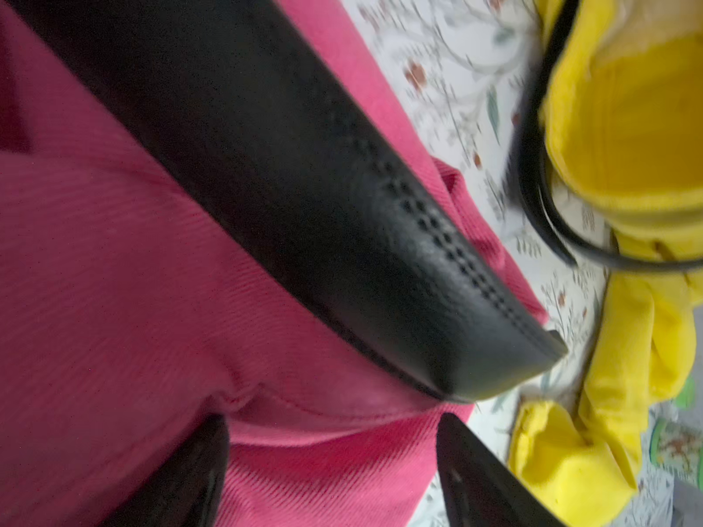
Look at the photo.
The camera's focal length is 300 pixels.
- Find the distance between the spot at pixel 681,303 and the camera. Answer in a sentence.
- Measured from the camera, the spot at pixel 681,303 is 10.6 inches away.
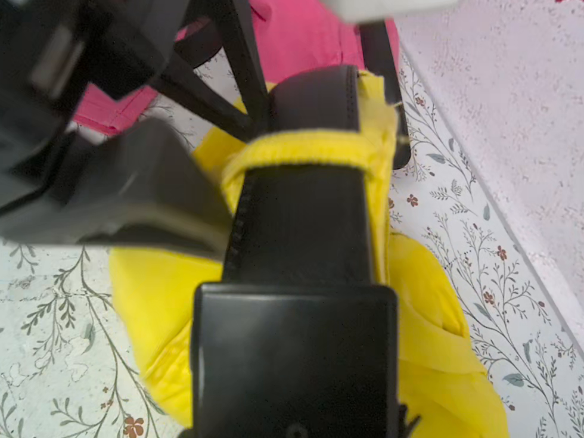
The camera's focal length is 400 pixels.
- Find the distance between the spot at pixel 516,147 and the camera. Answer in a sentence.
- Measured from the camera, the spot at pixel 516,147 is 22.8 inches away.
